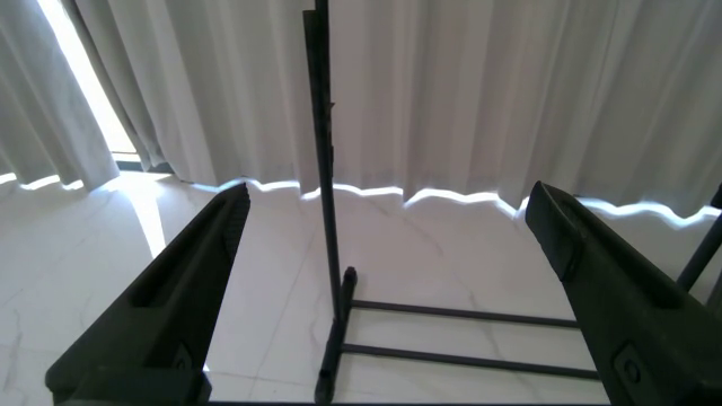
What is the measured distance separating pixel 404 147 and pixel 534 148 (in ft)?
1.519

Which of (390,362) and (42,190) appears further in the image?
(42,190)

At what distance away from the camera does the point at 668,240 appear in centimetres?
128.9

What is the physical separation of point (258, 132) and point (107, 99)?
0.604 m

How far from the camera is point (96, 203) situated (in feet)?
4.882

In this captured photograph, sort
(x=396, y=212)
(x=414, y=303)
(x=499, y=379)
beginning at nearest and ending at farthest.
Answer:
(x=499, y=379) → (x=414, y=303) → (x=396, y=212)

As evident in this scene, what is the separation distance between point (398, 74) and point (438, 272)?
2.278 ft

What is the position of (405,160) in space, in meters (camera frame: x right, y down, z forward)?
(0.174, -0.172, 1.420)

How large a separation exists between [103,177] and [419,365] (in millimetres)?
1533

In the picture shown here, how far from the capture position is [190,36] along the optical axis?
1.294m

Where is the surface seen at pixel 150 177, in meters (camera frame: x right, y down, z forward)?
(-0.953, -0.125, 1.652)

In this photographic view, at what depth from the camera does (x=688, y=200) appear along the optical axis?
1.369 m

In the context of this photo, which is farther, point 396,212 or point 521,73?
point 396,212

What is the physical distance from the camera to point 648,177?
1.381 m

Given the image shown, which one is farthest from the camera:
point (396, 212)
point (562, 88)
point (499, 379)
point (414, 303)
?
point (396, 212)

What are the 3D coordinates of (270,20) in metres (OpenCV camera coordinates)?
(-0.311, -0.635, 1.253)

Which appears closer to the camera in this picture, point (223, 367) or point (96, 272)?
point (223, 367)

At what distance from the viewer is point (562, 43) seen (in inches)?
44.69

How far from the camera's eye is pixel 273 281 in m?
1.134

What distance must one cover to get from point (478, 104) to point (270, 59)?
766 mm

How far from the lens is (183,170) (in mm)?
1599

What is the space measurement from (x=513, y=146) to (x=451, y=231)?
1.283 feet

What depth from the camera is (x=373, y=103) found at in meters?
1.358
